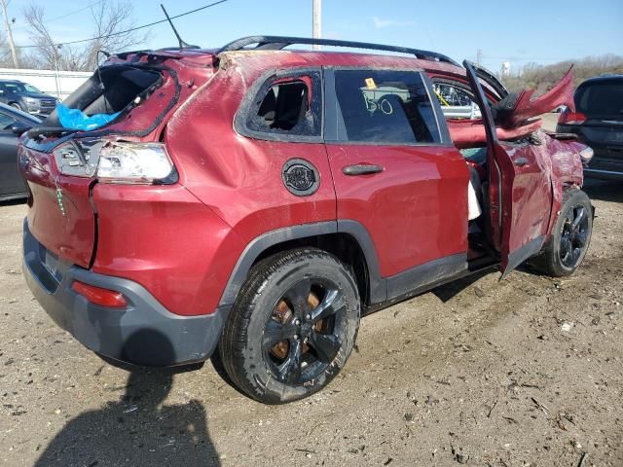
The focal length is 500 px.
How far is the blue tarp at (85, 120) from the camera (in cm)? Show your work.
Opposite edges: (55, 108), (116, 118)
Actual size ≈ 33.2 cm
Size in the image = sqrt((116 - 55)^2 + (118 - 108)^2) = 62 px
Distance from the camera = focal length * actual size / size in the image = 500 * 33.2 / 62 = 267.7 cm
